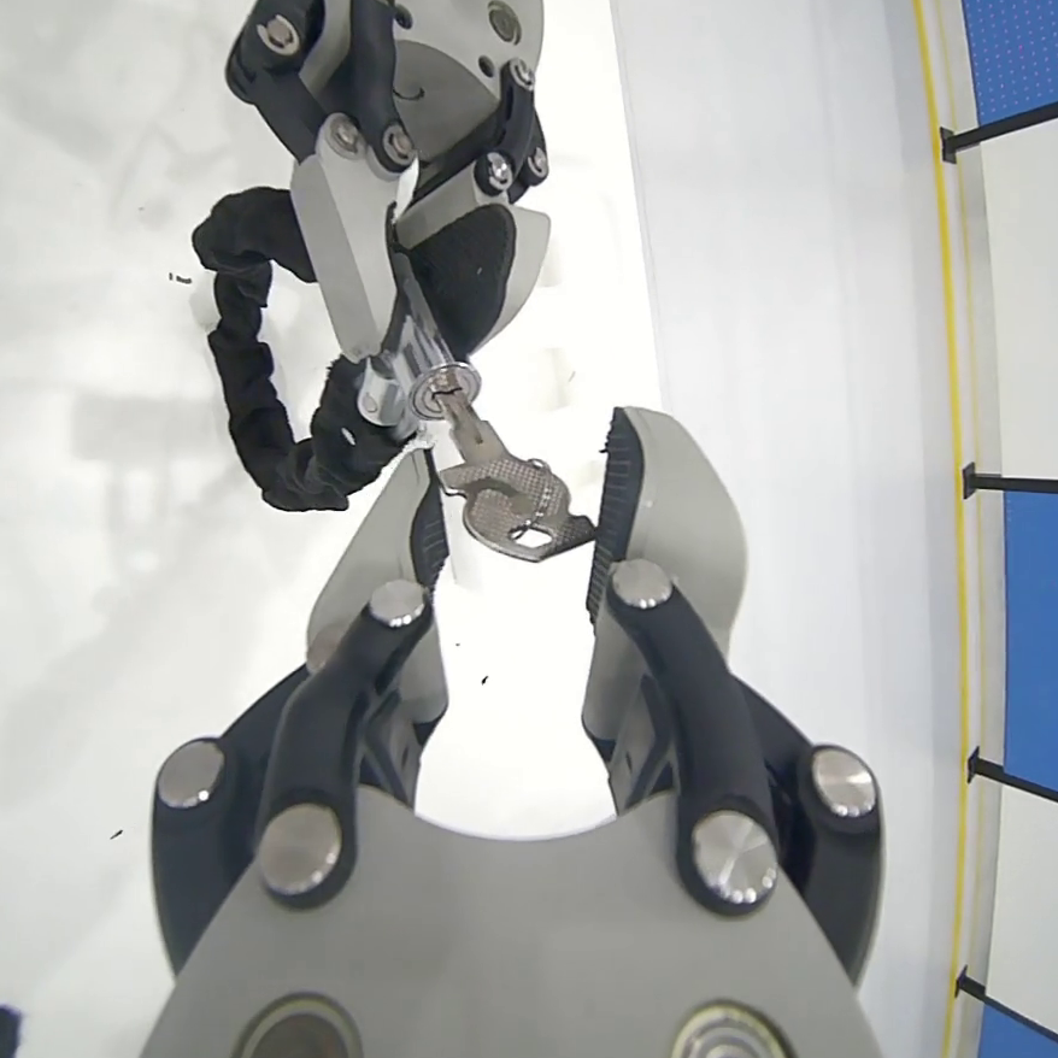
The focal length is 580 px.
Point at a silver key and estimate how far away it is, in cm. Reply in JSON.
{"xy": [516, 503], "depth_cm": 12.2}
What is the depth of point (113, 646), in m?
0.33
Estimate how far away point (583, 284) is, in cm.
47.3
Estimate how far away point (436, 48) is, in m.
0.14
